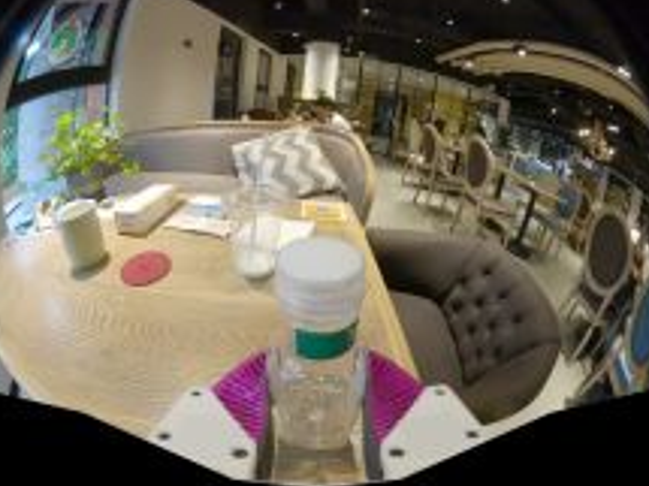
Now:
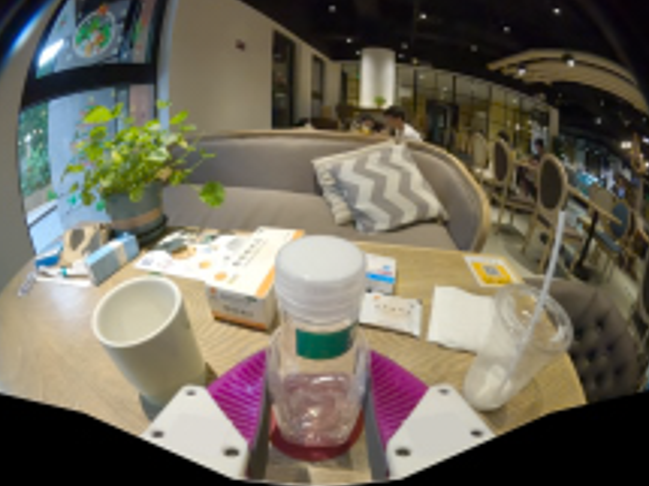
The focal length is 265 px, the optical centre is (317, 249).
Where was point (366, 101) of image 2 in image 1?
[308, 92]
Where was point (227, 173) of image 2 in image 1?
[161, 160]
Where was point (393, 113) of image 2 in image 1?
[323, 103]
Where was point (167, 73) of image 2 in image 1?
[119, 74]
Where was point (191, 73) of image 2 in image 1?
[140, 73]
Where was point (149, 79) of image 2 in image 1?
[103, 80]
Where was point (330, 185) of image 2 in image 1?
[243, 167]
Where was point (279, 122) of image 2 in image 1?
[222, 114]
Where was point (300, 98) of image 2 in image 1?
[244, 91]
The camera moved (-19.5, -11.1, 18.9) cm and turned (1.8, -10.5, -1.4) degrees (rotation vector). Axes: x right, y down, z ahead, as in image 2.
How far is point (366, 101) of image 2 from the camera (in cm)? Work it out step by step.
In image 1: (308, 92)
Lens distortion: too large to triangulate
Depth: about 432.5 cm
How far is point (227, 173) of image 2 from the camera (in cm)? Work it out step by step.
In image 1: (161, 160)
Lens distortion: too large to triangulate
Depth: about 141.7 cm
